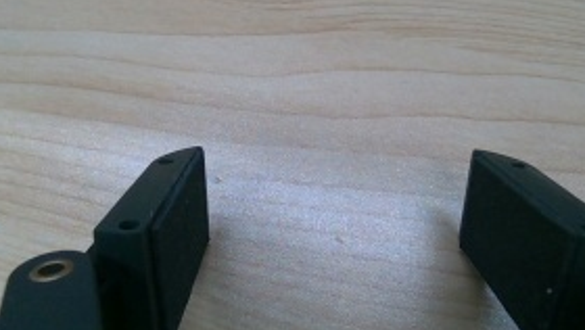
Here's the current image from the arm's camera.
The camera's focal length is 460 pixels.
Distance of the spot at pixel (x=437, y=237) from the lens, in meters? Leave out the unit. 0.106
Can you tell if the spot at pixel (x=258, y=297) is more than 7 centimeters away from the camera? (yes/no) yes
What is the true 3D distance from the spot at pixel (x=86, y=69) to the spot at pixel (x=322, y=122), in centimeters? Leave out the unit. 7.0
